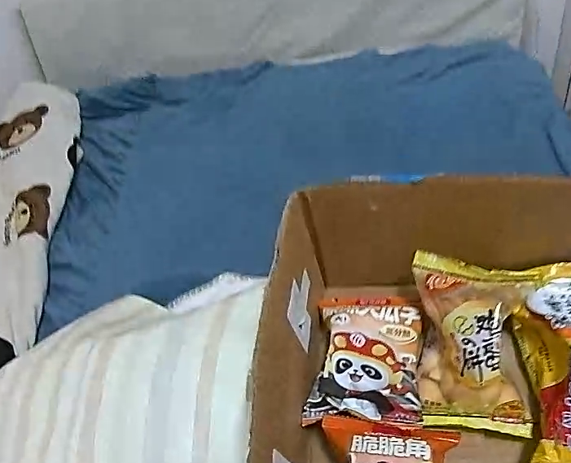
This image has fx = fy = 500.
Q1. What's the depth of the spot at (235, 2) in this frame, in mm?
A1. 1405 millimeters or so.

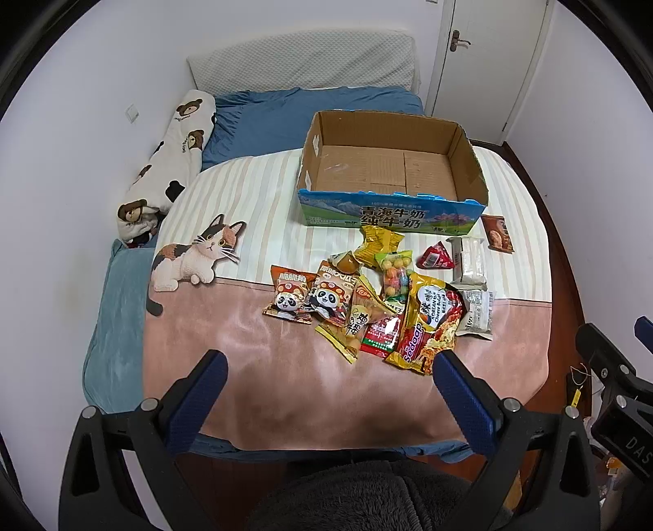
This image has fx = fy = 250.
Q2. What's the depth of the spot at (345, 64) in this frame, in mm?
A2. 1200 millimeters or so.

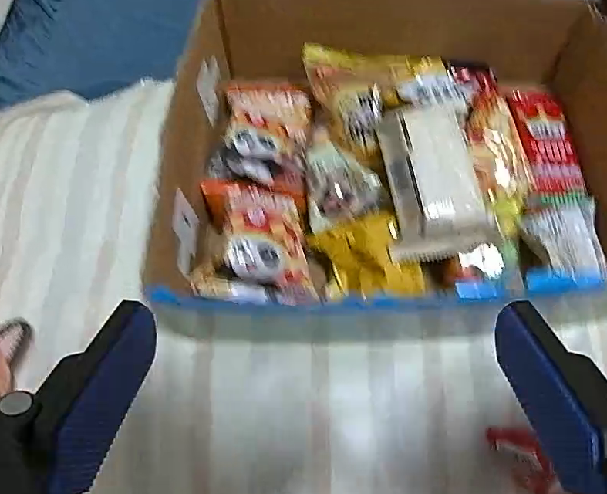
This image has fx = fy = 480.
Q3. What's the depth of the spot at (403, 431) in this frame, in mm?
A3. 295 millimeters or so.

